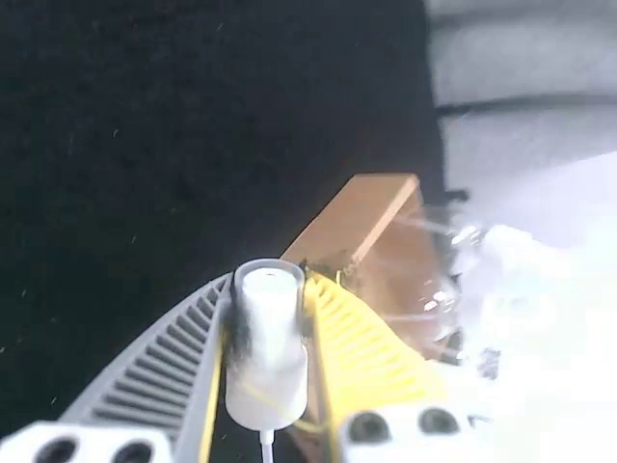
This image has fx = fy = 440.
> What depth would a depth sensor at the camera report for point [197, 434], in cm? Tell me briefly.
Approximately 8.1 cm.
> Quick one: depth of point [261, 127], in cm? Tell me briefly.
Somewhere near 27.1 cm.
> What is the distance between the camera and point [122, 21], in cm? Tell me briefly.
Maybe 20.7 cm.
> Depth reading at point [172, 67], in cm? Tell me briefly.
Estimated at 22.6 cm.
> Relative to point [392, 386], how far back does point [80, 300] sit, in cm? Tell me briefly.
About 10.5 cm further away.
> How far away does point [142, 437] sit from the point where this was shot, in cm? Tell me briefly.
7.0 cm from the camera.
